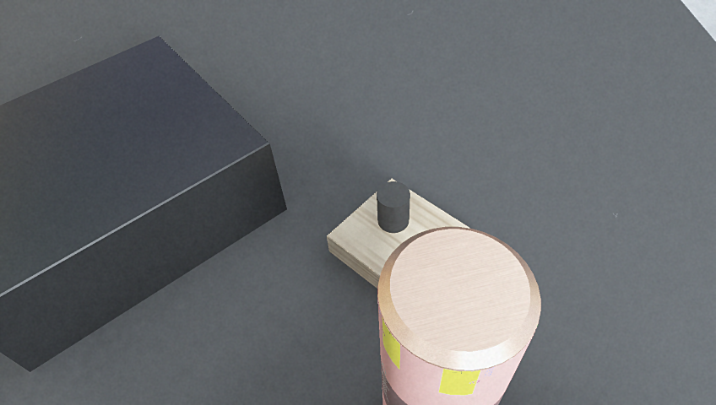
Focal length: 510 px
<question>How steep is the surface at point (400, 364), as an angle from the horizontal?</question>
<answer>around 90 deg</answer>
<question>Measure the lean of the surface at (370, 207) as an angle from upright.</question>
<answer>around 90 deg</answer>
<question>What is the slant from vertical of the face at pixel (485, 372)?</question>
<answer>around 1 deg</answer>
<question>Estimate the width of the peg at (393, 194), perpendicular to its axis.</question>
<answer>around 2 centimetres</answer>
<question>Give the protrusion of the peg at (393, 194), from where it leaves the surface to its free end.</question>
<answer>around 3 centimetres</answer>
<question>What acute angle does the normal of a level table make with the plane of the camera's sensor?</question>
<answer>around 51 deg</answer>
